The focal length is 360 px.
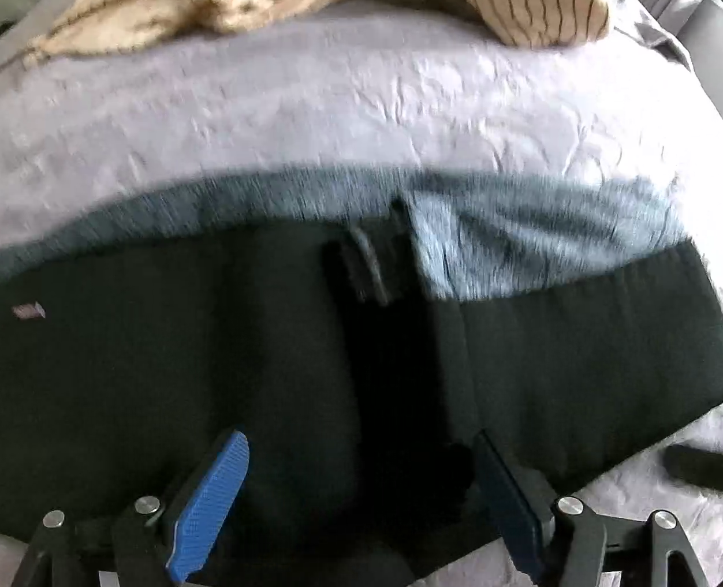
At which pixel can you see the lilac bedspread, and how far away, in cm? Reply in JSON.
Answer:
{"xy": [297, 116], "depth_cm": 21.7}

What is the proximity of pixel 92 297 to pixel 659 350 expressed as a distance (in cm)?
32.7

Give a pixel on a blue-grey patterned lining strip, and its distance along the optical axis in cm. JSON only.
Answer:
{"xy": [529, 232], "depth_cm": 17.8}

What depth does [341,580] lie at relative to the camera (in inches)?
4.43

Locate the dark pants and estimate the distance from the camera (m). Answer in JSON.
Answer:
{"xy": [239, 360], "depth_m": 0.148}

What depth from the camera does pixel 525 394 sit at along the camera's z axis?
0.484 ft

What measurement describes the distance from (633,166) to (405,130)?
211mm

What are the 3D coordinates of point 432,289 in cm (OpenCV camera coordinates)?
(3.1, -0.2, 15.2)

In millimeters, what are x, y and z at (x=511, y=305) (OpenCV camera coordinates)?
(73, 5, 164)

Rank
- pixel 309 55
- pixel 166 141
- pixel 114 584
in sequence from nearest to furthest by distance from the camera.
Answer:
pixel 114 584 < pixel 166 141 < pixel 309 55

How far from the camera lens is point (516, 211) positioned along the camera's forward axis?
18.4 cm

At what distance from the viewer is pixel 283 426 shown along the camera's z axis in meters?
0.136

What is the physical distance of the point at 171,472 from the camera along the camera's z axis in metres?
0.126

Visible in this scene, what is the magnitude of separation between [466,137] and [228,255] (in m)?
0.169

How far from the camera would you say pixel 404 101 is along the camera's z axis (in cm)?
22.9

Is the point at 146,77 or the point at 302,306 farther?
the point at 146,77

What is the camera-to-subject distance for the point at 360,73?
23.8cm

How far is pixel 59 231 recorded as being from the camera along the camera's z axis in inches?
5.78

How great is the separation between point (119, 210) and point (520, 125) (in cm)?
26.6

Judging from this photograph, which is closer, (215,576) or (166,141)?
(215,576)
